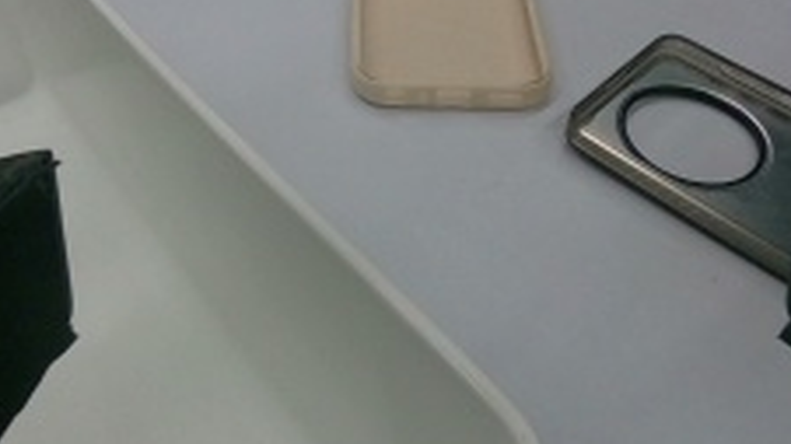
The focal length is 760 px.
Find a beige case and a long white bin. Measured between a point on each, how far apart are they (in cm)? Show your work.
Beige case: at (446, 36), depth ~ 33.9 cm
Long white bin: at (260, 407), depth ~ 20.9 cm
Difference in the image plane ~ 13.3 cm
Depth difference = 33.9 - 20.9 = 13.0 cm
Total distance = sqrt(difference in the image plane**2 + depth difference**2) = sqrt(13.3**2 + 13.0**2) = 18.6 cm
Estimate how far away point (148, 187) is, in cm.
22.5
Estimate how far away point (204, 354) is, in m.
0.222
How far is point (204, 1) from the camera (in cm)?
36.0
